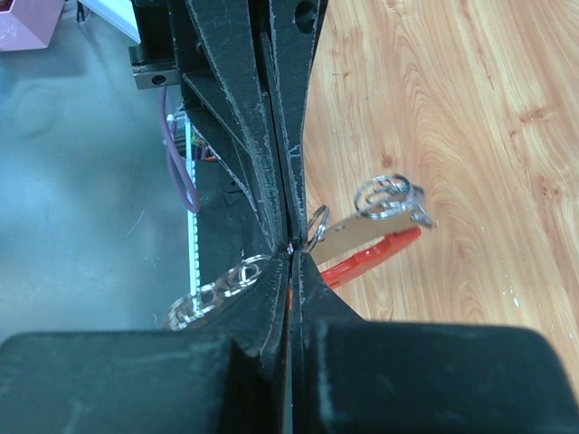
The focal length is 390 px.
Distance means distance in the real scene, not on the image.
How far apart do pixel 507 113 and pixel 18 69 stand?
2.331 ft

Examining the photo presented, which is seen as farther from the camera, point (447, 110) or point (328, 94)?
point (328, 94)

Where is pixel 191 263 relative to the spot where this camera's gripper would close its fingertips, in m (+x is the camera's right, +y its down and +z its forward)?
(-0.111, 0.038, 0.312)

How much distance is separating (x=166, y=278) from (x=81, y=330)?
123mm

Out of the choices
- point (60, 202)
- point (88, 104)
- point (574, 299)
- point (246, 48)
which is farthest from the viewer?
point (88, 104)

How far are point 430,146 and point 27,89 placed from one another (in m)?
0.600

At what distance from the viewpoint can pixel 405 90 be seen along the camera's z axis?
47.0 cm

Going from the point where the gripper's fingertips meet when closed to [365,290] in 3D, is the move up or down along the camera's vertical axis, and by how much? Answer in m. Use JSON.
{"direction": "down", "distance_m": 0.062}

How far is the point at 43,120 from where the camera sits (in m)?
0.572

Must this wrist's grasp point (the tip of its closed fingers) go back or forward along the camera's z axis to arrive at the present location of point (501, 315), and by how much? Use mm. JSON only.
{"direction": "forward", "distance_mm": 234}

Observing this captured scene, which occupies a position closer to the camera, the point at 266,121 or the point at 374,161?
the point at 266,121

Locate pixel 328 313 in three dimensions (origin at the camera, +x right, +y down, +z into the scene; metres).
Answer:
(0.009, 0.021, 0.087)

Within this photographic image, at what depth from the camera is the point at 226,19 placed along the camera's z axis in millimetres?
113

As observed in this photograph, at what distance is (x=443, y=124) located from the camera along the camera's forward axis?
0.449m

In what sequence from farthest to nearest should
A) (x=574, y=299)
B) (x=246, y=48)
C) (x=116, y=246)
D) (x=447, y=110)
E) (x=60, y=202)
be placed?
(x=60, y=202) > (x=116, y=246) > (x=447, y=110) > (x=574, y=299) > (x=246, y=48)

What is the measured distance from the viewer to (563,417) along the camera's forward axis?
0.097ft

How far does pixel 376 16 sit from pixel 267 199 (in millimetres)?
467

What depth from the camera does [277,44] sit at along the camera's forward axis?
0.395 feet

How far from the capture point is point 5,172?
0.560 metres

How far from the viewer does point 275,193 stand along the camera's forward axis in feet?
0.447

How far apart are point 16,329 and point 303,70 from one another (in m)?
0.537

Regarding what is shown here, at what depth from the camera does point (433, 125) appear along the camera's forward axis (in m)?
0.451

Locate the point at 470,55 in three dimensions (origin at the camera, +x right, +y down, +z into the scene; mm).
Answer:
(220, -195, 464)

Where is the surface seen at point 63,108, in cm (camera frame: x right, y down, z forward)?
(-33.4, -16.0, 57.0)

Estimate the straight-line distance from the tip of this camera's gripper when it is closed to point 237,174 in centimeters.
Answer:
4.0

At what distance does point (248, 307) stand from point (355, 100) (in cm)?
43.2

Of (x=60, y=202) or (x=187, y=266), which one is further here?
(x=60, y=202)
